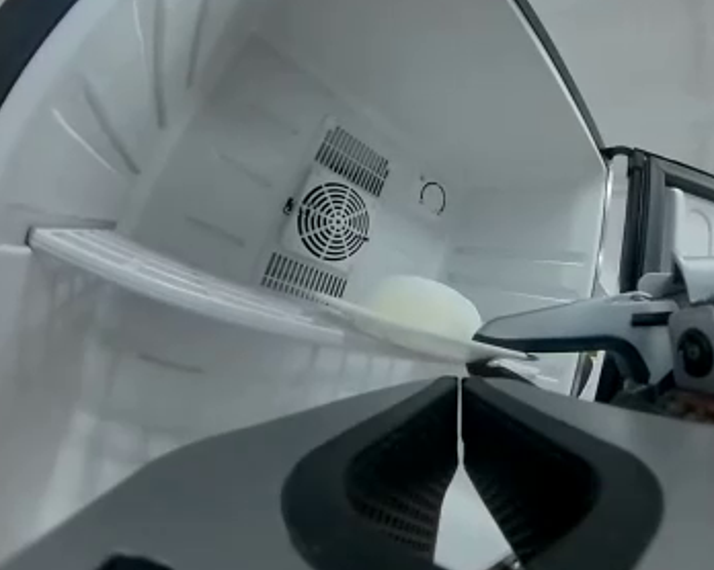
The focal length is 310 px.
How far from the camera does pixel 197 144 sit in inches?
10.01

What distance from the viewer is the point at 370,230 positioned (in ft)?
1.152

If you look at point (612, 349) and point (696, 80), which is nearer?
point (612, 349)

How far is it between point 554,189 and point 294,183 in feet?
0.948

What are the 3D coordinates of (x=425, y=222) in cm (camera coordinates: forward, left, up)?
(39.2, -8.8, 8.1)

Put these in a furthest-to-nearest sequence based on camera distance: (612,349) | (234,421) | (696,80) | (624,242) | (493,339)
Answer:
1. (696,80)
2. (234,421)
3. (624,242)
4. (493,339)
5. (612,349)

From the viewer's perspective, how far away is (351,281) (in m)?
0.350

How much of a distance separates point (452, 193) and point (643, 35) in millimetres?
2961

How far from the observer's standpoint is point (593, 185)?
25.7 centimetres

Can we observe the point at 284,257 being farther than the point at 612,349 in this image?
Yes

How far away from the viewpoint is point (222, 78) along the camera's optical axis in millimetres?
249

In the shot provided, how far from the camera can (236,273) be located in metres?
0.293

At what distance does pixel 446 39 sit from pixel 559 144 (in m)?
0.160

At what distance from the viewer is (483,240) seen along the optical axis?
0.366m

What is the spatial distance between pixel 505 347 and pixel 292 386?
0.241 meters

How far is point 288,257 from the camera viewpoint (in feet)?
1.019

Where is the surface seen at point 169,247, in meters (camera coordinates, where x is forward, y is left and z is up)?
(0.260, 0.160, 0.027)
